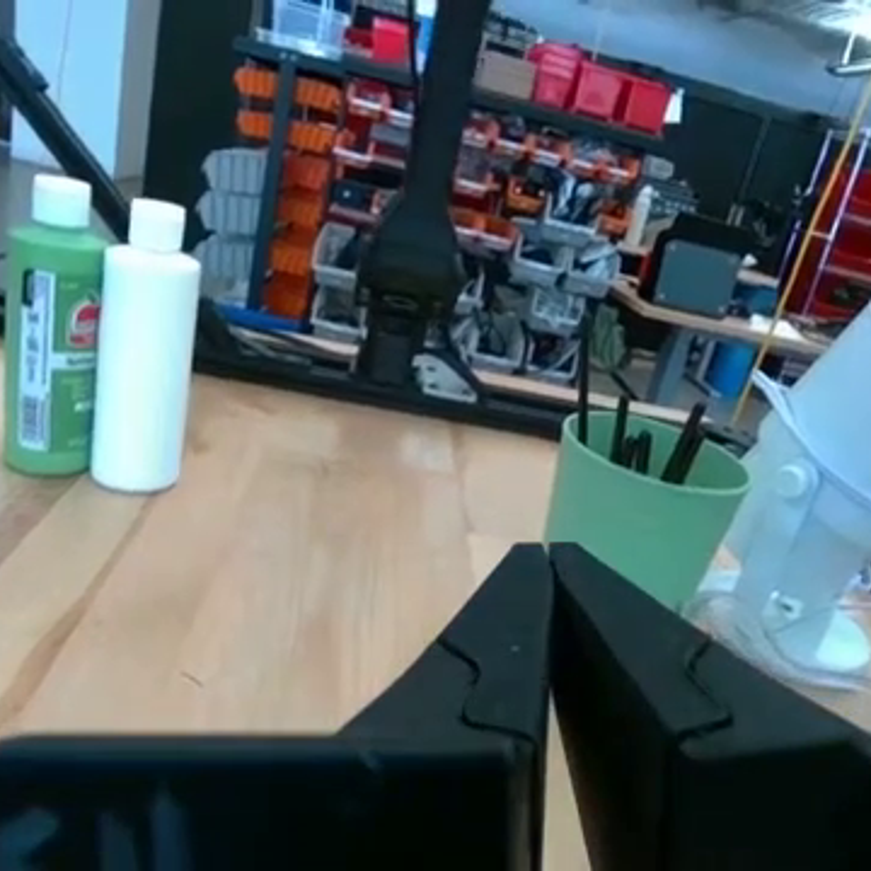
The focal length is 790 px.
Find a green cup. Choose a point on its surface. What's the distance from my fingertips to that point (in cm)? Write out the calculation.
Where the fingertips would meet: pixel (542, 574), depth ~ 10.9 cm
Green cup: pixel (647, 523), depth ~ 32.3 cm
Ahead = object depth - fingertip depth = 32.3 - 10.9 = 21.4 cm
Right of the fingertips ~ 6.4 cm
Down from the fingertips ~ 1.6 cm
Total distance = sqrt(ahead**2 + right**2 + down**2) = sqrt(21.4**2 + 6.4**2 + 1.6**2) = 22.4 cm
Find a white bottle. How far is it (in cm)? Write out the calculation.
Location: (148, 318)
Edges: (132, 492), (158, 201)
Size in pixels = sqrt((158 - 132)**2 + (492 - 201)**2) = 292 px
True size ~ 16.3 cm
Depth = focal length * true size / size in pixels = 790 * 16.3 / 292 = 44.1 cm
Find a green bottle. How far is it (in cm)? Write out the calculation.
Location: (56, 245)
Edges: (39, 472), (63, 178)
Size in pixels = sqrt((63 - 39)**2 + (472 - 178)**2) = 295 px
True size ~ 16.1 cm
Depth = focal length * true size / size in pixels = 790 * 16.1 / 295 = 43.1 cm
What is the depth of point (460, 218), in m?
2.199
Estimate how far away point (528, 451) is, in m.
0.668
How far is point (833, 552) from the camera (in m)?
0.416
